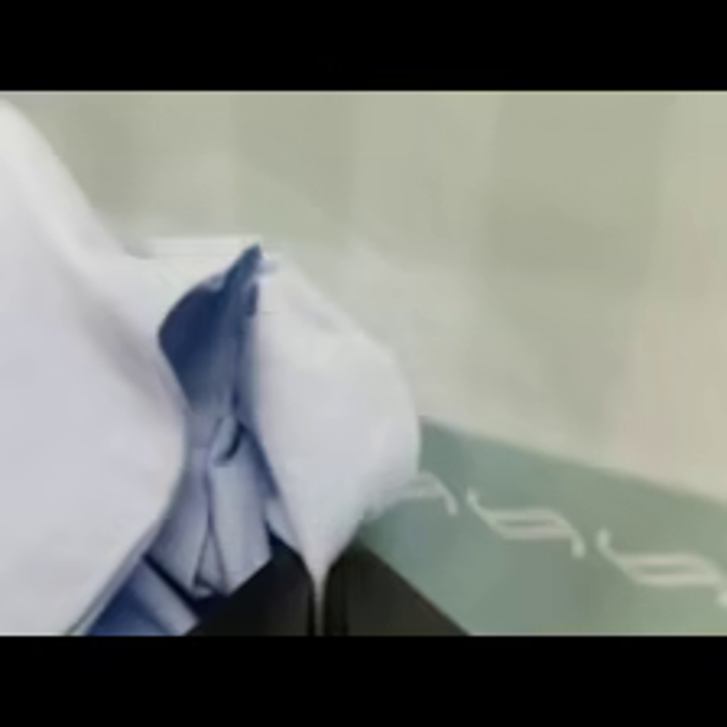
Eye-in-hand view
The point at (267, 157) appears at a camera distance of 216mm.
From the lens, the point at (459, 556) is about 200mm away.
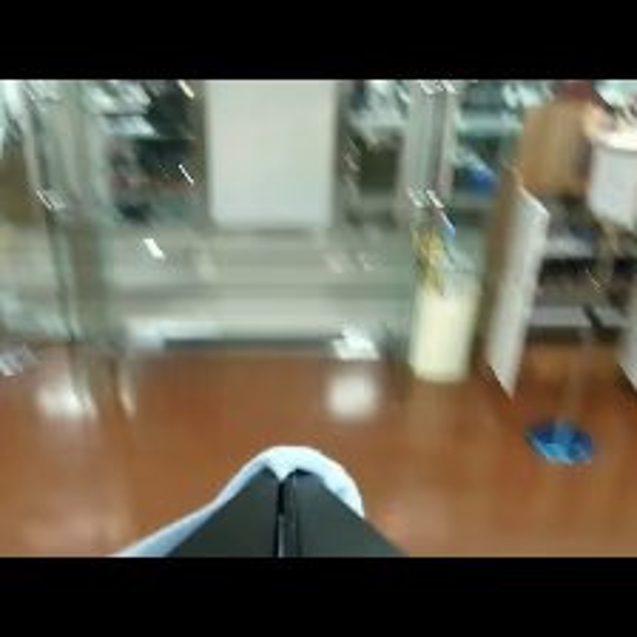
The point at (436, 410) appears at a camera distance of 1247mm.
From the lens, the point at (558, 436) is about 1169mm away.
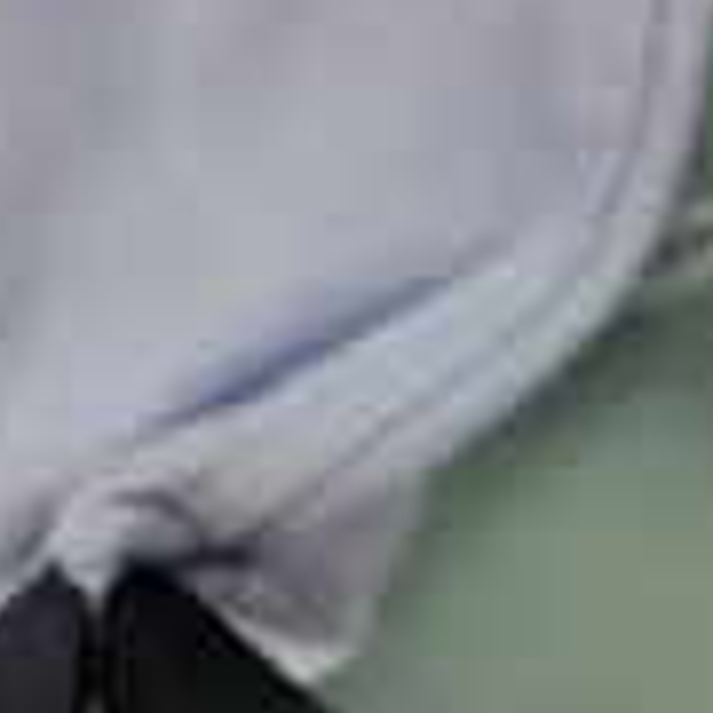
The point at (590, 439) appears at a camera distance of 167mm.
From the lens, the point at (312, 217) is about 164mm away.
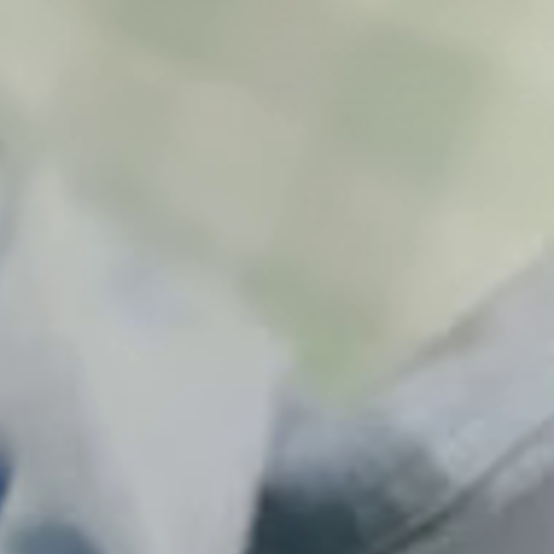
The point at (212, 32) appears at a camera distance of 426mm.
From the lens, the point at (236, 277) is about 407mm away.
